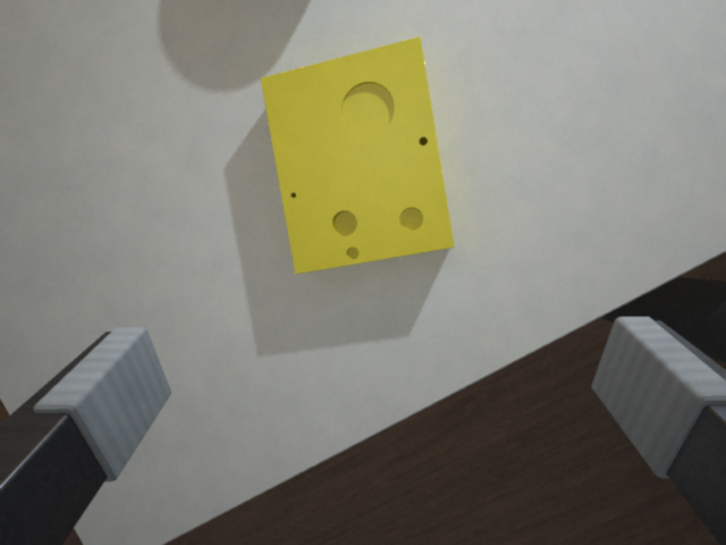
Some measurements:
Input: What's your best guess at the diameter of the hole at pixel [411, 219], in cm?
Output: 2.2
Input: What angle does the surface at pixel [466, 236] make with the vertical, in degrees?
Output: 90
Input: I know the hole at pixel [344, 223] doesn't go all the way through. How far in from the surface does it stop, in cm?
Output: 1.1
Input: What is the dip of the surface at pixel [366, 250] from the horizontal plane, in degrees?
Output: 0
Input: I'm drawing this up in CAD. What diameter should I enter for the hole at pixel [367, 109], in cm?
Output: 5.1
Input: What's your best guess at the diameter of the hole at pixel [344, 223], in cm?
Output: 2.5
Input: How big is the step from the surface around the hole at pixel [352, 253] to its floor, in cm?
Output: 0.7
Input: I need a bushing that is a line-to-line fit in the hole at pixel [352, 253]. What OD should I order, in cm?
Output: 1.2
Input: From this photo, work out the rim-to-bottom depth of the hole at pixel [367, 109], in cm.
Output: 0.4
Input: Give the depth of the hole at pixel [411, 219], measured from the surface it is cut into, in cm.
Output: 0.7
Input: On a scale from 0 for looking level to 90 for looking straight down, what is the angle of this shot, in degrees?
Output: 81
